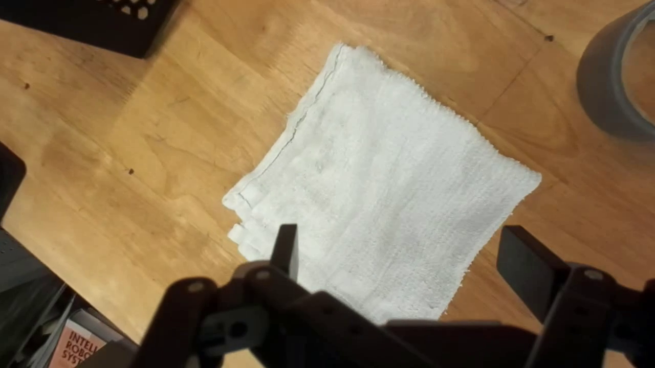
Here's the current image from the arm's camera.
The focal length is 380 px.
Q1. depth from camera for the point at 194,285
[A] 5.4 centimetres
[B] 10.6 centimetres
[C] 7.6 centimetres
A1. B

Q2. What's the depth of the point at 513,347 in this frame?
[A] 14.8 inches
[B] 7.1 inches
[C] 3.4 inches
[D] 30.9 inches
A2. C

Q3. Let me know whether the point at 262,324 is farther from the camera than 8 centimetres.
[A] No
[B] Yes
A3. B

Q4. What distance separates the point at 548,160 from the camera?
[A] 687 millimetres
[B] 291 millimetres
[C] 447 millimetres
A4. B

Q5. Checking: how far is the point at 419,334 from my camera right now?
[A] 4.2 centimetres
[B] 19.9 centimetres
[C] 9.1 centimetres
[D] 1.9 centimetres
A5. C

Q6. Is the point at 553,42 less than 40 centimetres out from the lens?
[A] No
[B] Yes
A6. B

